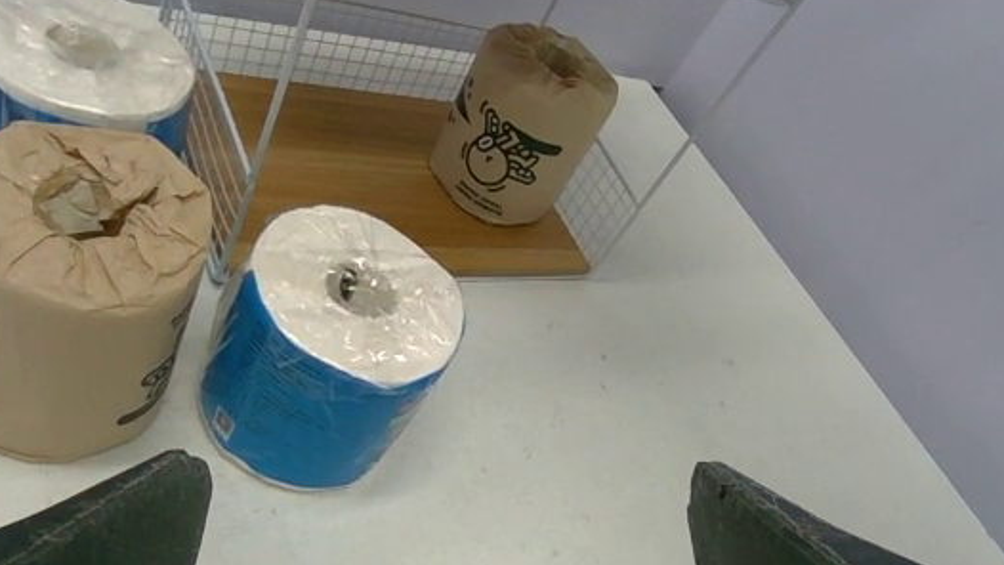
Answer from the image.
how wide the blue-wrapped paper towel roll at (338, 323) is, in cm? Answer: 10.4 cm
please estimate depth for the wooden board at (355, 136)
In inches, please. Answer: 24.5 in
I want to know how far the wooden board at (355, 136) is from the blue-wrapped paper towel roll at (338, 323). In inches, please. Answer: 11.6 in
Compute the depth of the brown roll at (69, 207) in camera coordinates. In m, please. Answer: 0.342 m
